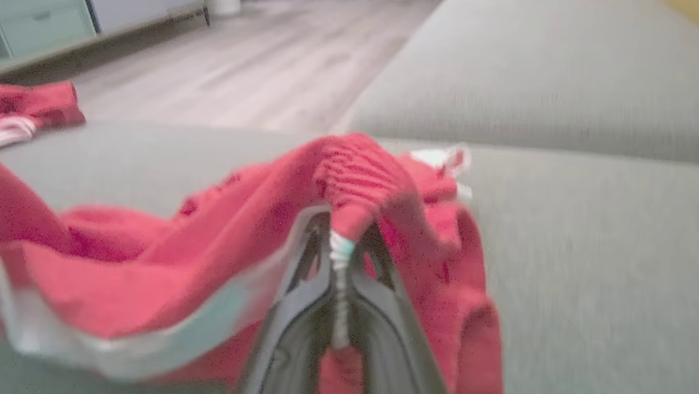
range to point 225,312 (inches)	5
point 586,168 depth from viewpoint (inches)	13
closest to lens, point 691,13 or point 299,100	point 691,13
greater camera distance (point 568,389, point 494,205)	point 494,205
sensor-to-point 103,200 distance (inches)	13
